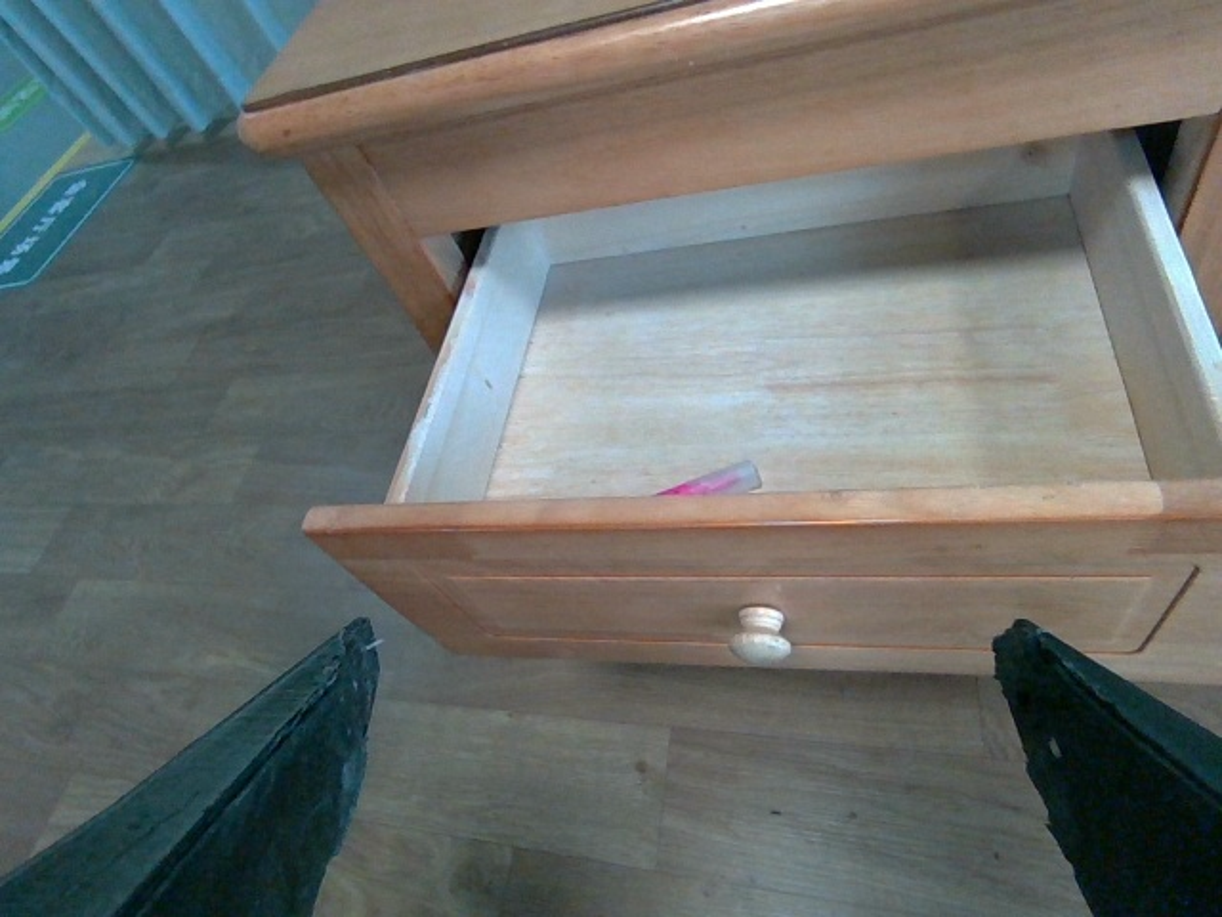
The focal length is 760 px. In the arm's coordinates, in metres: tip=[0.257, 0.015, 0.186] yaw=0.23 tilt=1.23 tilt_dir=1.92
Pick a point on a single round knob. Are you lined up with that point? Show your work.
Single round knob: pixel (760, 633)
Spot straight below the gripper: below the image
Error right in the image ≈ -0.008 m
Error up in the image ≈ 0.096 m
Image right, in the arm's axes = (cos(yaw), sin(yaw)) = (cos(0.23), sin(0.23)) = (0.974, 0.228)
Image up, in the arm's axes = (-sin(yaw), cos(yaw)) = (-0.228, 0.974)
Move = error right × image right + error up × image up = -0.008 × (0.974, 0.228) + 0.096 × (-0.228, 0.974) = (-0.030, 0.092) m
Target = tip + move = (0.257, 0.015) + (-0.030, 0.092) = (0.227, 0.107) m
Distance to move = √((-0.030)² + 0.092²) = 0.097 m
Lined up (within 0.02 m)? 0.097 ≥ 0.02, so no
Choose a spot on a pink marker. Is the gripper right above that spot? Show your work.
Pink marker: pixel (711, 480)
Spot straight below the gripper: below the image
Error right in the image ≈ -0.026 m
Error up in the image ≈ 0.196 m
Image right, in the arm's axes = (cos(yaw), sin(yaw)) = (cos(0.23), sin(0.23)) = (0.974, 0.228)
Image up, in the arm's axes = (-sin(yaw), cos(yaw)) = (-0.228, 0.974)
Move = error right × image right + error up × image up = -0.026 × (0.974, 0.228) + 0.196 × (-0.228, 0.974) = (-0.070, 0.185) m
Target = tip + move = (0.257, 0.015) + (-0.070, 0.185) = (0.187, 0.200) m
Distance to move = √((-0.070)² + 0.185²) = 0.198 m
Lined up (within 0.02 m)? 0.198 ≥ 0.02, so no
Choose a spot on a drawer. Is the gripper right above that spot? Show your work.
Drawer: pixel (573, 602)
Spot straight below the gripper: below the image
Error right in the image ≈ -0.089 m
Error up in the image ≈ 0.124 m
Image right, in the arm's axes = (cos(yaw), sin(yaw)) = (cos(0.23), sin(0.23)) = (0.974, 0.228)
Image up, in the arm's axes = (-sin(yaw), cos(yaw)) = (-0.228, 0.974)
Move = error right × image right + error up × image up = -0.089 × (0.974, 0.228) + 0.124 × (-0.228, 0.974) = (-0.115, 0.100) m
Target = tip + move = (0.257, 0.015) + (-0.115, 0.100) = (0.142, 0.115) m
Distance to move = √((-0.115)² + 0.100²) = 0.152 m
Lined up (within 0.02 m)? 0.152 ≥ 0.02, so no
